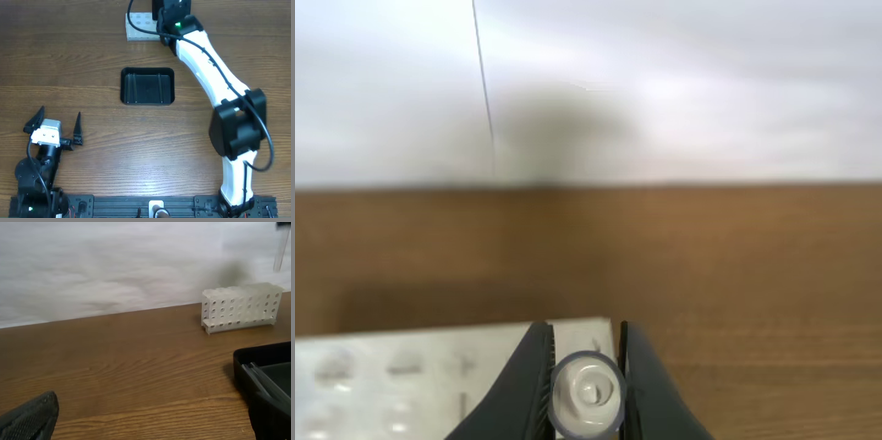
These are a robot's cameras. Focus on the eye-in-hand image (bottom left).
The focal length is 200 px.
Prompt: Is the white rack near (241, 306)'s width under 0.22 meters? Yes or no?
Response: Yes

Prompt: Checking: how far is the white rack near (241, 306) from my camera right now, in meters? Number only.
Response: 0.466

Prompt: Give me the longest visible dimension of the white rack near (241, 306). Answer in meters. Number only.
Response: 0.194

